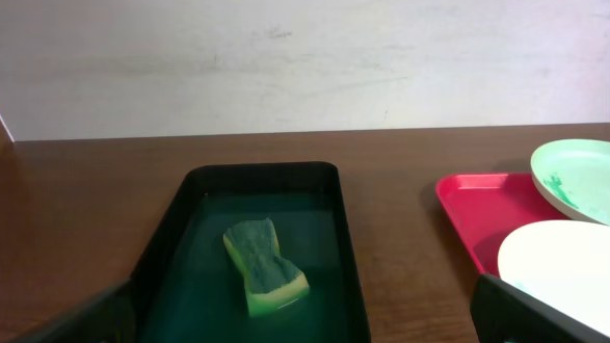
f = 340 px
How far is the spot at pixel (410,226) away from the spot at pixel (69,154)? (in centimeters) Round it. 58 centimeters
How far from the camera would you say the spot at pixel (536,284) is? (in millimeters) 300 millimeters
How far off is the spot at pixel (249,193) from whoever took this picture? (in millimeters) 453 millimeters
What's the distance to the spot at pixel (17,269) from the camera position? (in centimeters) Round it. 35 centimeters
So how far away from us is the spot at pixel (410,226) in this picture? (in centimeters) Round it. 39 centimeters
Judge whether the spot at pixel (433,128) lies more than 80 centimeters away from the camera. no
